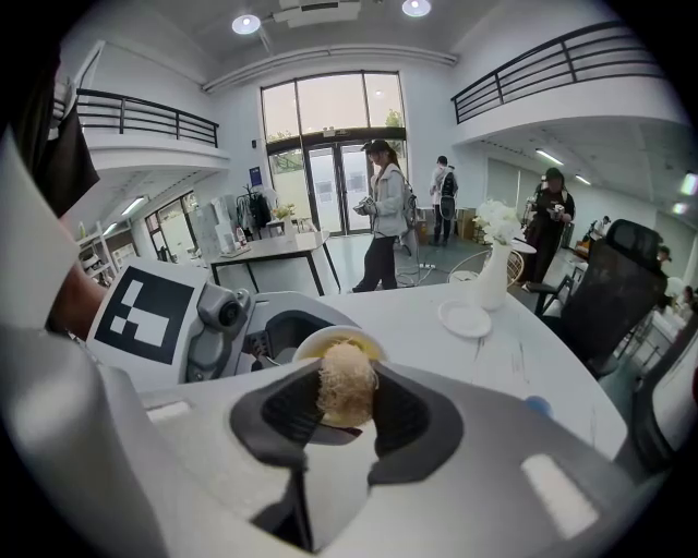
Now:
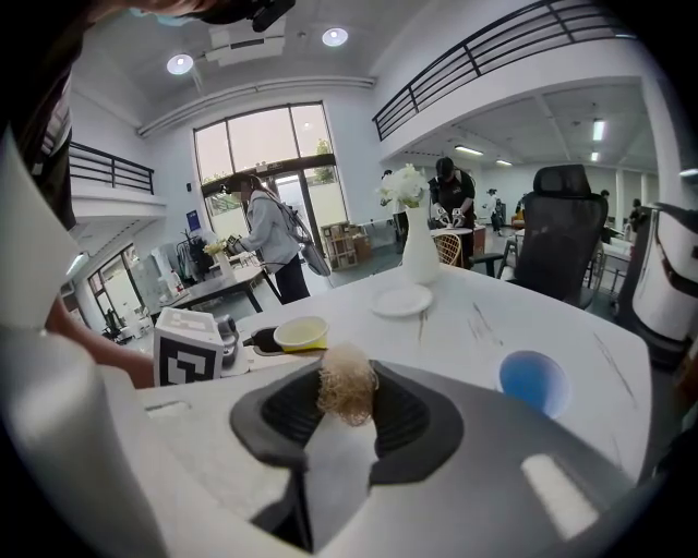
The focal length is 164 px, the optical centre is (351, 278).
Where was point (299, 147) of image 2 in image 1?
[369, 116]
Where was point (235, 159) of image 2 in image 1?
[302, 121]
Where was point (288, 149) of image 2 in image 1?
[358, 117]
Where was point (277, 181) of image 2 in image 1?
[343, 148]
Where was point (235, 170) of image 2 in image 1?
[301, 132]
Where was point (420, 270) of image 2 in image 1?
[489, 298]
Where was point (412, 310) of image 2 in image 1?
[474, 333]
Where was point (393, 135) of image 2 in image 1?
[471, 121]
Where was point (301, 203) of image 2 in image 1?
[364, 174]
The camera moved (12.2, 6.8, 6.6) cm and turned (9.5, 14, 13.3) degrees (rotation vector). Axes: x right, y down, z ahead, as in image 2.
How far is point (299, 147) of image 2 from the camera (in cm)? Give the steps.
In image 1: (369, 116)
Lens distortion: too large to triangulate
Depth ≈ 334.0 cm
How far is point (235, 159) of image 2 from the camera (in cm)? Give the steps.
In image 1: (302, 121)
Lens distortion: too large to triangulate
Depth ≈ 293.5 cm
